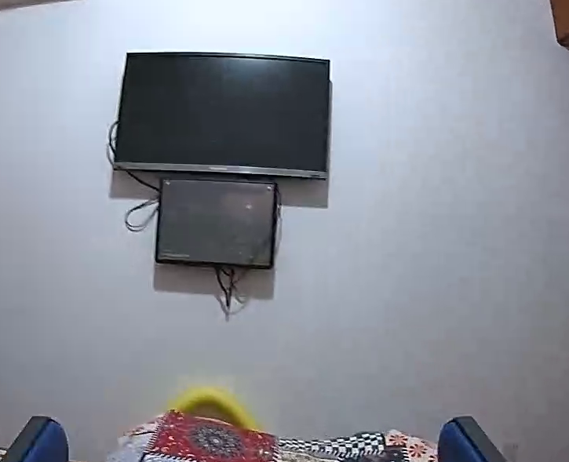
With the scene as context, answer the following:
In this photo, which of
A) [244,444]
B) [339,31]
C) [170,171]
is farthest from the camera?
[339,31]

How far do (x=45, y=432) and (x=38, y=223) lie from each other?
1701 millimetres

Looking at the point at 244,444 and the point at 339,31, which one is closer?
the point at 244,444

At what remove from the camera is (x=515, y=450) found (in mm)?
1687

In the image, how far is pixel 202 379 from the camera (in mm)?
1601

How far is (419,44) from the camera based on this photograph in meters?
1.746

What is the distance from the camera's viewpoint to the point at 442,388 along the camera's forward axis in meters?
1.669

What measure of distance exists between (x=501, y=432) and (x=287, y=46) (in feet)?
5.600

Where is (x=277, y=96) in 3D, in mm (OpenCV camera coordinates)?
(-20, -464, 1613)

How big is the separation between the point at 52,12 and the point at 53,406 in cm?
154.6

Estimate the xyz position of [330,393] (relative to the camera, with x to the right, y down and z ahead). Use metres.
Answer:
(0.169, 0.570, 1.635)

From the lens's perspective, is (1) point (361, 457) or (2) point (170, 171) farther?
(2) point (170, 171)

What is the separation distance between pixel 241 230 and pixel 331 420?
0.751m

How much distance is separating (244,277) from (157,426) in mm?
784

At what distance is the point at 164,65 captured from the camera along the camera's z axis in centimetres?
159.2

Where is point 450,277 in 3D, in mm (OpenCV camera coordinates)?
(610, 158, 1691)

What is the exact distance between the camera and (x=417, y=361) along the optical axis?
1.666m

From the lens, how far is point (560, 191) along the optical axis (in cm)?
175.3

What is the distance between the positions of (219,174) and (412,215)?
0.692 meters

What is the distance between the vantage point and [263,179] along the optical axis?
160.6 centimetres

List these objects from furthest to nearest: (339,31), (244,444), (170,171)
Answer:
(339,31)
(170,171)
(244,444)

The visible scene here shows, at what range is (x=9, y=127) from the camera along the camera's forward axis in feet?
5.252

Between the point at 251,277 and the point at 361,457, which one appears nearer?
the point at 361,457
